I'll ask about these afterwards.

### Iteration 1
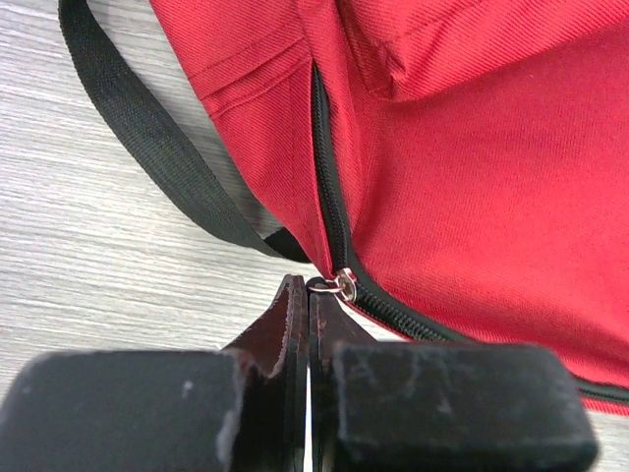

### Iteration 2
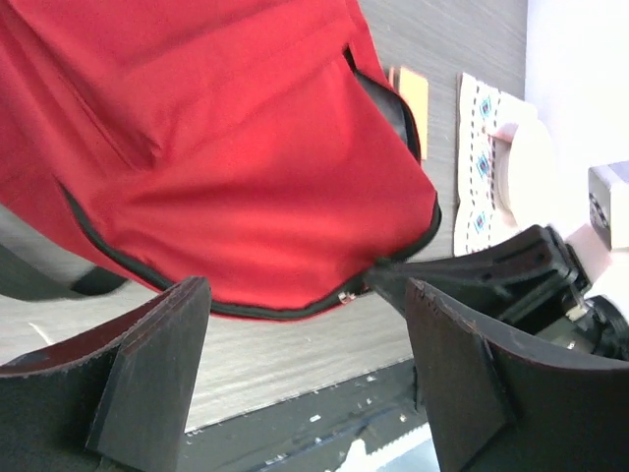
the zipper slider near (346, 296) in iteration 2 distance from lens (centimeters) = 29
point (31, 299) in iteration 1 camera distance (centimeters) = 21
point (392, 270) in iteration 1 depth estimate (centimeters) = 17
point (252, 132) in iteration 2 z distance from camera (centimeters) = 26
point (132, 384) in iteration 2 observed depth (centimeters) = 8
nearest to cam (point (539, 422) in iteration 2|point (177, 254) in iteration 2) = point (539, 422) in iteration 2
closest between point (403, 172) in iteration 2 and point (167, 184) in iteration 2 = point (167, 184) in iteration 2
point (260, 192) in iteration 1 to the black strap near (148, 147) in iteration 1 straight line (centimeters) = 6
